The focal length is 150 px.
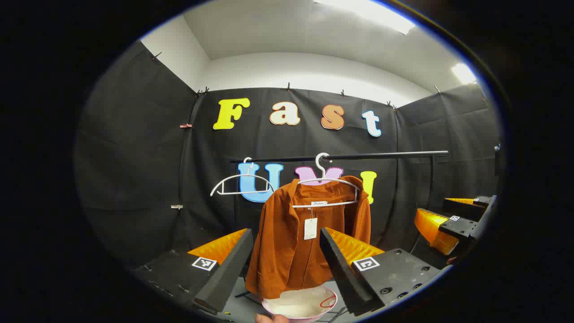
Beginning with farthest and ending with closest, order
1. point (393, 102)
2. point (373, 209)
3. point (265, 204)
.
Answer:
point (393, 102) → point (373, 209) → point (265, 204)

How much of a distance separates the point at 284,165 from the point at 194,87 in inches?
54.05

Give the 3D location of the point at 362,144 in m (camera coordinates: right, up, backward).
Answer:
(0.620, 0.186, -1.051)

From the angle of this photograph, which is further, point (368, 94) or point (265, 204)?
point (368, 94)

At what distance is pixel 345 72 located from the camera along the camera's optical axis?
1.169m

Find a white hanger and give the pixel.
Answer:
[323,178]

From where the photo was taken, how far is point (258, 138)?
104.6 centimetres

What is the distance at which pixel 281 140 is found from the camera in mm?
1052

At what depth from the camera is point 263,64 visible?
115.4 cm

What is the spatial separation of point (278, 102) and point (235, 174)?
731 millimetres

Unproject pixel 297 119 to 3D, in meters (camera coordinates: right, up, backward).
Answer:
(0.079, 0.400, -1.069)

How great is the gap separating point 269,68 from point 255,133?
842 millimetres

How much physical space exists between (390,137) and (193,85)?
209.2 cm

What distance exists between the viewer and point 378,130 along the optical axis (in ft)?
3.453

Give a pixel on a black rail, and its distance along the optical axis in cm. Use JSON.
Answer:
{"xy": [341, 156], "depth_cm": 43.4}

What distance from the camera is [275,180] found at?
1.005 metres

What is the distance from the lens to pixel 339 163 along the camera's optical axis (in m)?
1.018

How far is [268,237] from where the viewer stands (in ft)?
1.306

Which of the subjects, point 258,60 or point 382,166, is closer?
point 382,166
